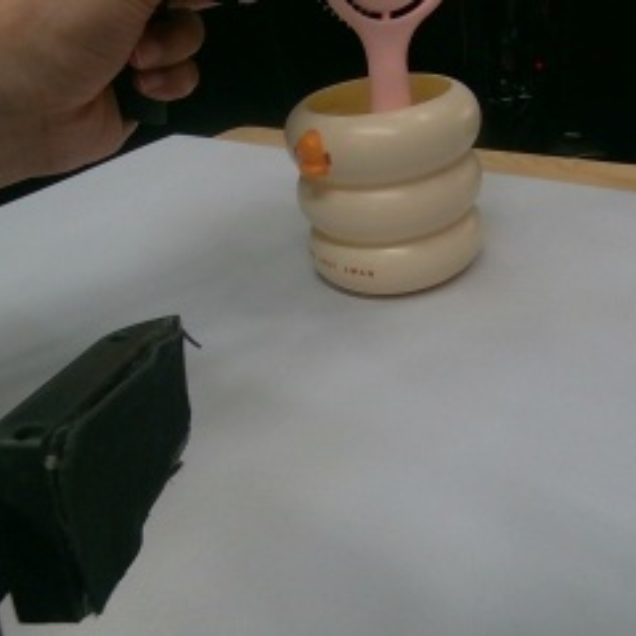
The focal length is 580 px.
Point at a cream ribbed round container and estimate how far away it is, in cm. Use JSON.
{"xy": [390, 168], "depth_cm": 27.3}
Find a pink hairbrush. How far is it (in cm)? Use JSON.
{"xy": [385, 49], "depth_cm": 28.0}
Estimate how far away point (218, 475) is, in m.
0.229
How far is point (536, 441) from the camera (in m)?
0.220
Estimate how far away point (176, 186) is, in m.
0.519
